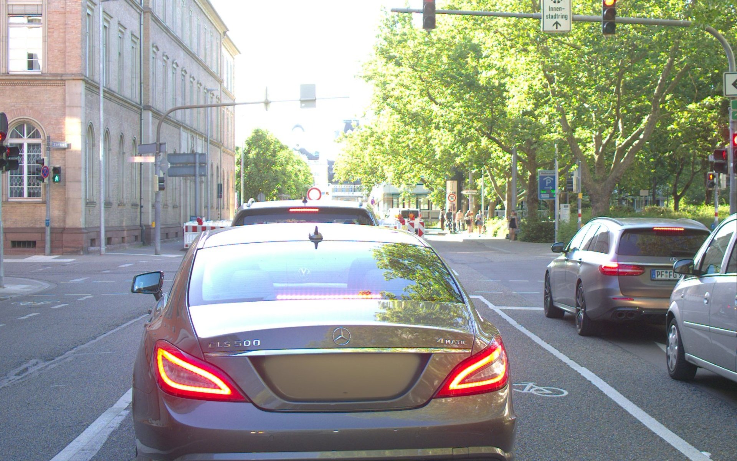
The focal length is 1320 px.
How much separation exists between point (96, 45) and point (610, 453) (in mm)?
38521

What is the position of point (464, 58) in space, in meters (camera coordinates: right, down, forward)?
(4.94, -8.37, 66.20)

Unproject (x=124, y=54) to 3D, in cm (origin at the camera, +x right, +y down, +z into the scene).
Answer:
(-918, -647, 5005)

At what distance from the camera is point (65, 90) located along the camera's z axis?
4435 cm

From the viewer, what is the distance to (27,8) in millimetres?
44417

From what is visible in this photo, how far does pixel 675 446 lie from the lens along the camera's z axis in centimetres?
856

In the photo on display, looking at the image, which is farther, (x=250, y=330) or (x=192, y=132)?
(x=192, y=132)

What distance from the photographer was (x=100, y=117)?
45.6m

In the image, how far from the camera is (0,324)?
18.5 meters

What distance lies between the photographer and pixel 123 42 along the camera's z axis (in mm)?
49978

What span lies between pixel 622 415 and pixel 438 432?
4.58 metres

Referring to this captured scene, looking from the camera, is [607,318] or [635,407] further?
[607,318]

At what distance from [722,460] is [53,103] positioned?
3874 cm

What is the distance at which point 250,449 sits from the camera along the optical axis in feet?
18.4

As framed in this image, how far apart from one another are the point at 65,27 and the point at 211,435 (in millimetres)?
40589

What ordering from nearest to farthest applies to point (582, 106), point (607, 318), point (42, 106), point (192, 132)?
point (607, 318) → point (42, 106) → point (582, 106) → point (192, 132)

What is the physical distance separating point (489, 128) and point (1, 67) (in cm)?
3095

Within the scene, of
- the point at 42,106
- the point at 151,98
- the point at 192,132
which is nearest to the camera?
the point at 42,106

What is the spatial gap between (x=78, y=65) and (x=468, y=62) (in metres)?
26.4

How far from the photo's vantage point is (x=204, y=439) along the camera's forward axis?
564cm

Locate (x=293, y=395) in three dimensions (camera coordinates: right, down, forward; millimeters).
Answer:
(-316, 735, 5730)

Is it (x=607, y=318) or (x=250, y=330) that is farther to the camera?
(x=607, y=318)

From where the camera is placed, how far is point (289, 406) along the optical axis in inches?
224
